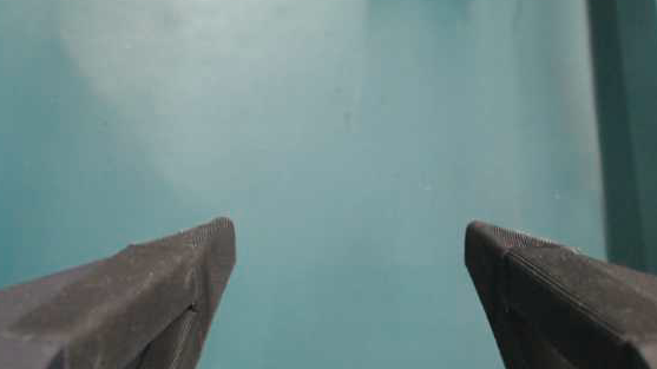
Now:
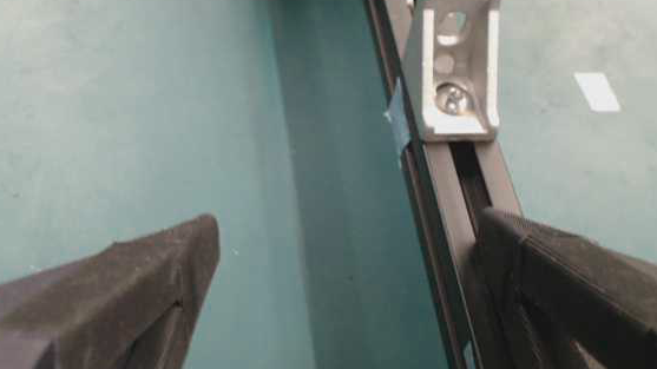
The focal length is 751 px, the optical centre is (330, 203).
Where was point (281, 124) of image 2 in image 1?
[590, 104]
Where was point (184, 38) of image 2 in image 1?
[519, 25]
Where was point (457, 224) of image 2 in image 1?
out of view
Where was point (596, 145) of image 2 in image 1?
out of view
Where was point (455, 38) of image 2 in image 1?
out of view
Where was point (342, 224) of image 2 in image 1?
[633, 187]
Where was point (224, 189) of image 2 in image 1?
[549, 149]
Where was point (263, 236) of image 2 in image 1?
[576, 187]
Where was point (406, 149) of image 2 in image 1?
out of view
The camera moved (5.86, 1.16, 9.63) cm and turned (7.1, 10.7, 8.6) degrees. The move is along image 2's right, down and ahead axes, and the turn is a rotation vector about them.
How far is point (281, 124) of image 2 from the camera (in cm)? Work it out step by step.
In image 1: (590, 104)
Lens distortion: small
Without the rotation = (590, 104) rotated by (-7.1, -10.7, -8.6) degrees = (430, 174)
Parallax in x = 430 - 281 = 149 px
Pixels from centre = 430 - 330 = 100 px
Depth = (focal length * move right - pixels from centre * move ahead) / parallax = (751 * 5.86 - 100 * 9.63) / 149 = (4400.86 - 963) / 149 = 3437.86 / 149 = 23.1 cm
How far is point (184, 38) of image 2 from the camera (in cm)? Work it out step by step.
In image 1: (519, 25)
Lens distortion: small
Without the rotation = (519, 25) rotated by (-7.1, -10.7, -8.6) degrees = (352, 110)
Parallax in x = 352 - 184 = 168 px
Pixels from centre = 352 - 330 = 22 px
Depth = (focal length * move right - pixels from centre * move ahead) / parallax = (751 * 5.86 - 22 * 9.63) / 168 = (4400.86 - 211.86) / 168 = 4189 / 168 = 24.9 cm
